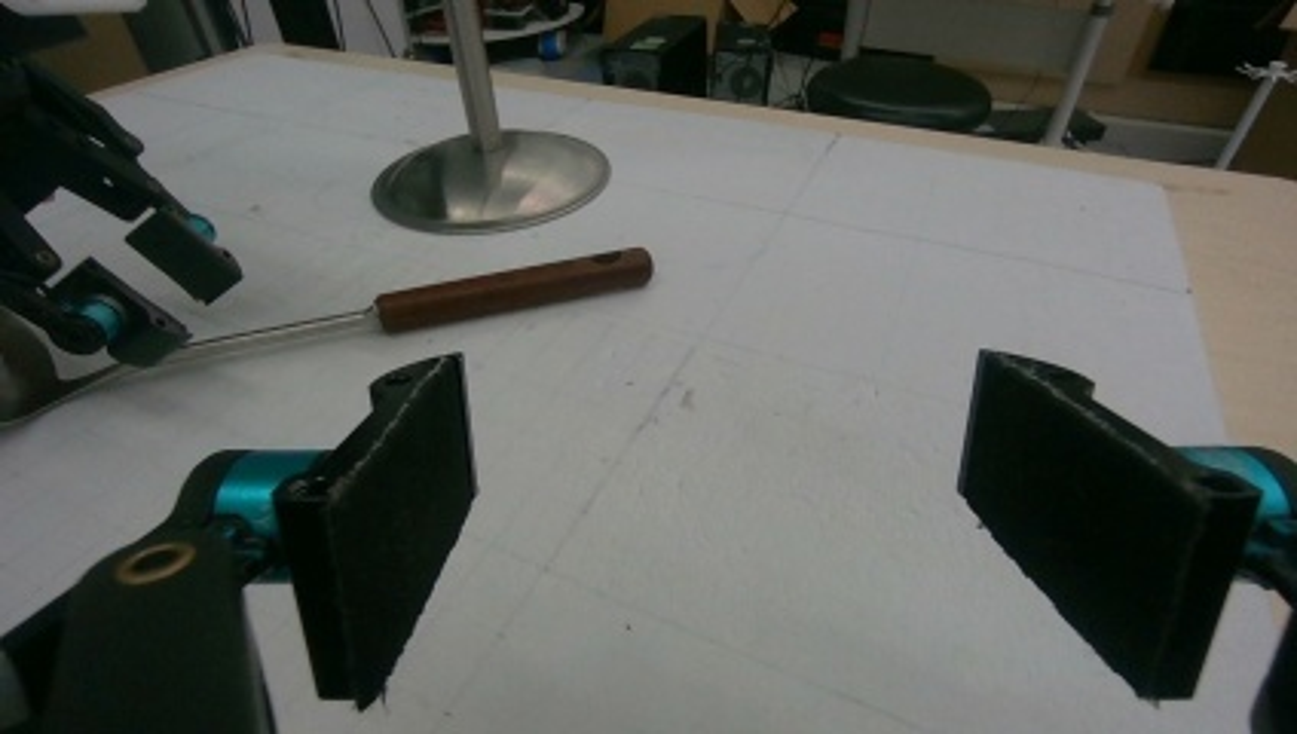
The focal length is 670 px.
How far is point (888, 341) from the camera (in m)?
0.284
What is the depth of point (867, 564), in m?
0.201
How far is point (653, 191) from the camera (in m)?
0.403
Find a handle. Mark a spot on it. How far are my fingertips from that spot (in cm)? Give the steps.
Where the fingertips would meet: pixel (700, 404), depth ≈ 11.2 cm
Handle: pixel (506, 292), depth ≈ 29.9 cm
Ahead = object depth - fingertip depth = 29.9 - 11.2 = 18.7 cm
Right of the fingertips ≈ -7.3 cm
Down from the fingertips ≈ -4.0 cm
Total distance = √(ahead² + right² + down²) = √(18.7² + (-7.3)² + (-4.0)²) = 20.5 cm
